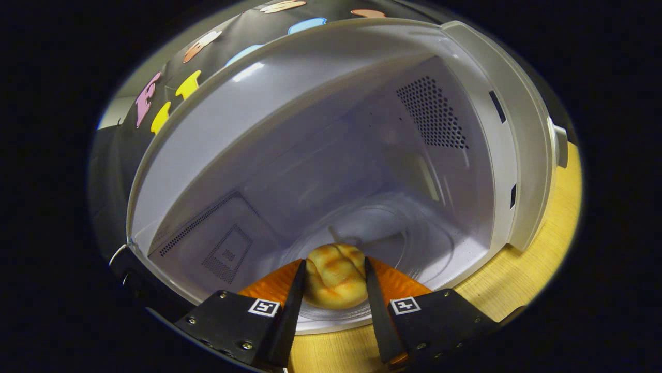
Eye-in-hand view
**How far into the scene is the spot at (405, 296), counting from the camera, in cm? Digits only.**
7.3

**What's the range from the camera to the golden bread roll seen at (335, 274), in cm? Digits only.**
11.0

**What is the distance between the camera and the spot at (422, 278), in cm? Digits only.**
11.8

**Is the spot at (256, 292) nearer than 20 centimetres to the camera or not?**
Yes.

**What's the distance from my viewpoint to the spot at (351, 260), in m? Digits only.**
0.124

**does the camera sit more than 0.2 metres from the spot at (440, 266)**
No.

